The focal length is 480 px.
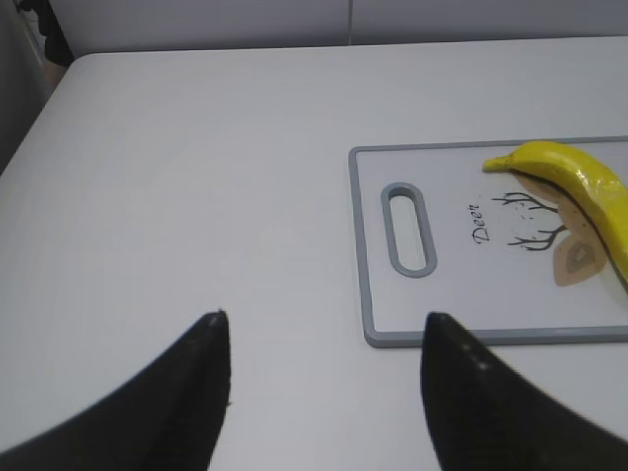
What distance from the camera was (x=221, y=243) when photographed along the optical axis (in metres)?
0.445

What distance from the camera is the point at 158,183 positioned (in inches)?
19.85

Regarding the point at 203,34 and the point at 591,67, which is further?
the point at 203,34

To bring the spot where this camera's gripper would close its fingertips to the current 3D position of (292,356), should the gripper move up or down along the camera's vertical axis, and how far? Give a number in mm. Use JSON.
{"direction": "down", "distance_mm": 71}

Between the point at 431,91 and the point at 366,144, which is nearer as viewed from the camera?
the point at 366,144

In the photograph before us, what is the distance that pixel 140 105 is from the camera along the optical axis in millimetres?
600

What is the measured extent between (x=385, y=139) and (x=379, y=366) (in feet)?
0.859

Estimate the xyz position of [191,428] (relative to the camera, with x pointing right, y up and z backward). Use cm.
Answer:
(-2.3, -3.8, -9.0)

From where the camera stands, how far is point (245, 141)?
541 millimetres

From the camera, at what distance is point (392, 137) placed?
0.530 metres

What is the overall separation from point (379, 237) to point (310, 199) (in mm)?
84

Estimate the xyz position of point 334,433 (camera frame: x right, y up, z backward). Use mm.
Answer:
(12, -144, -330)

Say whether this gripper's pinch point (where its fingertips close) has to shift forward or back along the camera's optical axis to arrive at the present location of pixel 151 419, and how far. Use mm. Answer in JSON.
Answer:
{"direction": "back", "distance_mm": 47}

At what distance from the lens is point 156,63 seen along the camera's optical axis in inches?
26.23

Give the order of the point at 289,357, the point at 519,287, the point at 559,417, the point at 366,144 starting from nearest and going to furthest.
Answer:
the point at 559,417
the point at 289,357
the point at 519,287
the point at 366,144

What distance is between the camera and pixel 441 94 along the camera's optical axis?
1.892ft

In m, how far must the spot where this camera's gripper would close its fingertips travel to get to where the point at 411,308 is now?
0.277

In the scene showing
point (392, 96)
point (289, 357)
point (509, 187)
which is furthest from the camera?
point (392, 96)

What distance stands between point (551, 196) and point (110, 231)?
0.418 meters

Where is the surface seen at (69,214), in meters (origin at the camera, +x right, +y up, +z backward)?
(-0.245, 0.007, -0.481)

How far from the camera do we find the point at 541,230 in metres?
0.428

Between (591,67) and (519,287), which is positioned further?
(591,67)

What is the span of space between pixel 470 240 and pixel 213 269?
228 mm

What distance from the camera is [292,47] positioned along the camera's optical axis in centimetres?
69.0

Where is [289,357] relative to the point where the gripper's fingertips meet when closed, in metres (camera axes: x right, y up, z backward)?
(-0.022, -0.072, -0.247)

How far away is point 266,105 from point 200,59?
15.0 cm

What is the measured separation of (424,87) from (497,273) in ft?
0.914
